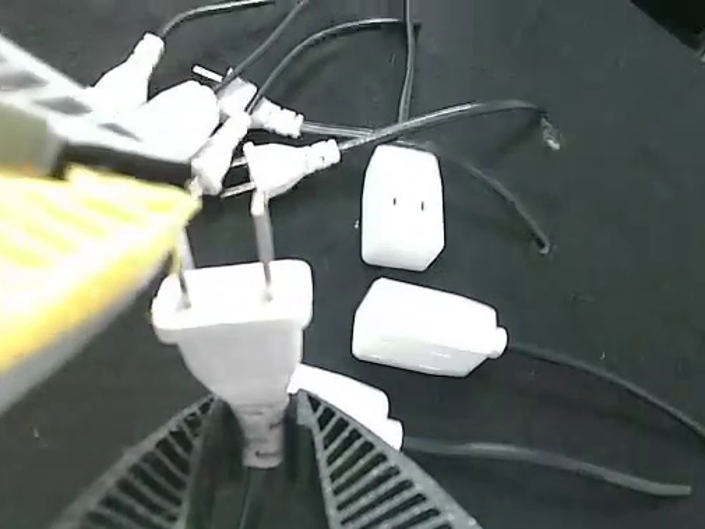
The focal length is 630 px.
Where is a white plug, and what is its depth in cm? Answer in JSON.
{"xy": [402, 201], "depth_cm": 25.6}
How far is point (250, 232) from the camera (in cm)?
25.6
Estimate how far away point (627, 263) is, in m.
0.289
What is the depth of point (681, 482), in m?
0.254
